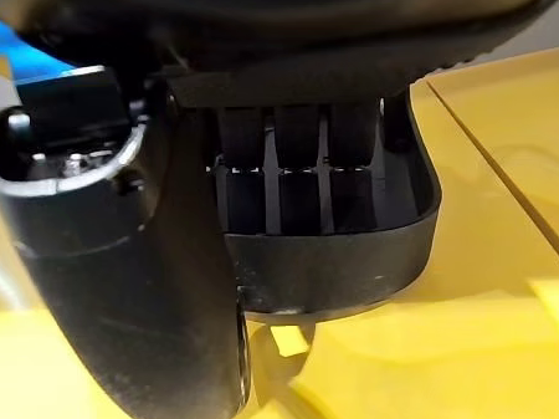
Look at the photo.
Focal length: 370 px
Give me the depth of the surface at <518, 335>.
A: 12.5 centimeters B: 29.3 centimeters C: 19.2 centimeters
A
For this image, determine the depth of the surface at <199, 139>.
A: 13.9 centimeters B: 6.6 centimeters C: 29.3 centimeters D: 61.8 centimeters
B
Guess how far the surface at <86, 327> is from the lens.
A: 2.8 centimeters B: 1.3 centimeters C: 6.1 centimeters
C
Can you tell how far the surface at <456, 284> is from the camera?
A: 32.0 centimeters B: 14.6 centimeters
B
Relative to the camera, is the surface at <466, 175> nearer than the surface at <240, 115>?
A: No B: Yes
A
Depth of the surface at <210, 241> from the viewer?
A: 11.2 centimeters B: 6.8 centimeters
B
